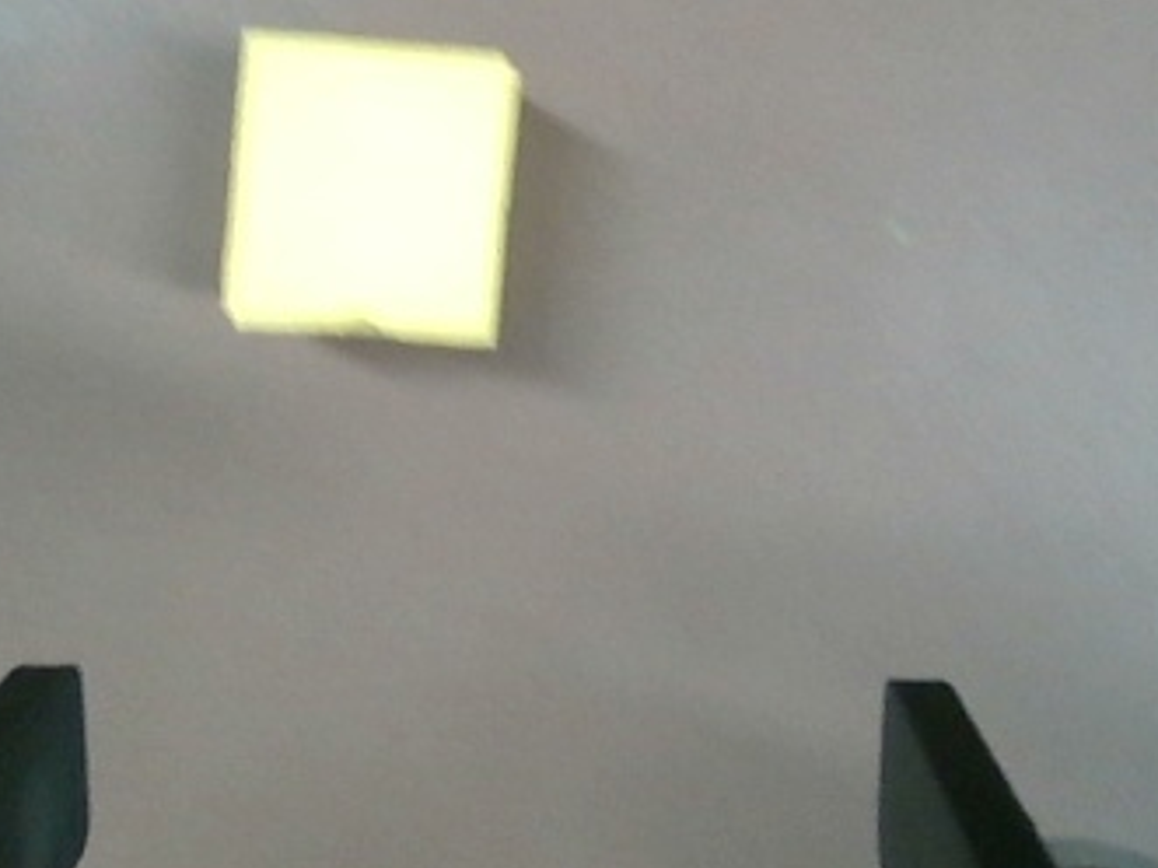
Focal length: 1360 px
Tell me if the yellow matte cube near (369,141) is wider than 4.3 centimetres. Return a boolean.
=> True
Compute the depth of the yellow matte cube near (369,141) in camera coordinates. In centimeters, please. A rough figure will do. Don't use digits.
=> Thirty centimetres
